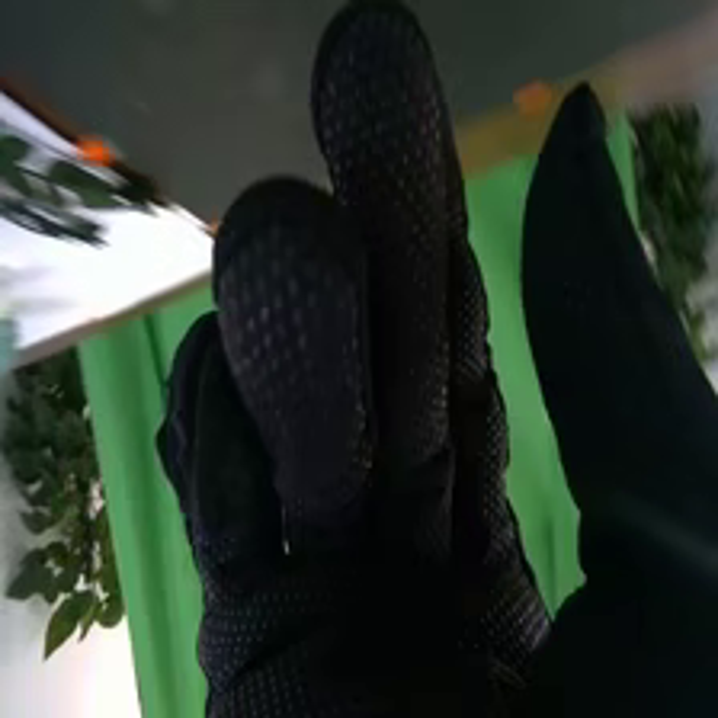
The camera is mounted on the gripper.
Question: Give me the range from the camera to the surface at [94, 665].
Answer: Somewhere near 9.1 ft.

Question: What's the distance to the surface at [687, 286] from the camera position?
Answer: The camera is 6.9 ft from the surface at [687, 286].

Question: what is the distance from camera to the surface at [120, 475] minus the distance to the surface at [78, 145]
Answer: Roughly 3.6 ft farther from the camera.

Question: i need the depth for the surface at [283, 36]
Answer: Estimated at 0.5 ft.

